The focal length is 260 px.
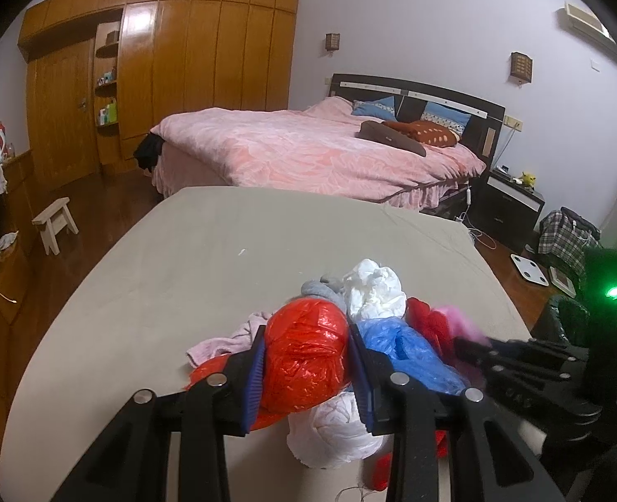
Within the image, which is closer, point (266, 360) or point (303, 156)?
point (266, 360)

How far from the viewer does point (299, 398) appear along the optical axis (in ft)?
0.288

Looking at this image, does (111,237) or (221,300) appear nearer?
(221,300)

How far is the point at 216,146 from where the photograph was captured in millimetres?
661

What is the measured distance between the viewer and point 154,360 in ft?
0.538

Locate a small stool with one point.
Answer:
(55, 224)

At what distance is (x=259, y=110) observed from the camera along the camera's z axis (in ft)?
9.790

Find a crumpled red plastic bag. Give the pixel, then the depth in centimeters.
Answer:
(307, 356), 9.4 centimeters

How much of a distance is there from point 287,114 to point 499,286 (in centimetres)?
193.4

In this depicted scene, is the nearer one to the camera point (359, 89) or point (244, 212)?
point (244, 212)

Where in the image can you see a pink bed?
(307, 150)

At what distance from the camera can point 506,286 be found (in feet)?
3.576

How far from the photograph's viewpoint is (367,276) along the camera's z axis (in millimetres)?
221

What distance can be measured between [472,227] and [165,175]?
6.908 ft

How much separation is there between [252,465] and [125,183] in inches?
102.59

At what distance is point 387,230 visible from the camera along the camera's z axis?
1.228 ft

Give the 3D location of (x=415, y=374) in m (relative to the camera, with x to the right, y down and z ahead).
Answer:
(0.068, 0.077, 0.137)

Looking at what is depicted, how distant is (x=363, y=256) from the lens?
31.3cm

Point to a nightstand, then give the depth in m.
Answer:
(510, 203), 1.363 m

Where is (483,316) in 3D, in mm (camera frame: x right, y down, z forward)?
(205, 73, 238)

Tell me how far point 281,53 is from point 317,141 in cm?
307.3

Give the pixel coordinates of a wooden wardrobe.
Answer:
(163, 67)

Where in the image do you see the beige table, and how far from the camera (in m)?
(192, 274), 0.255 m
